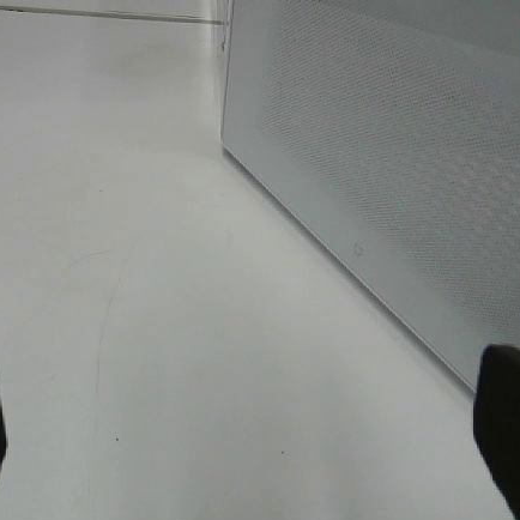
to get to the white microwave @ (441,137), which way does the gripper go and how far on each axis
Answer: 115 mm to the right, 20 mm up and 232 mm forward.
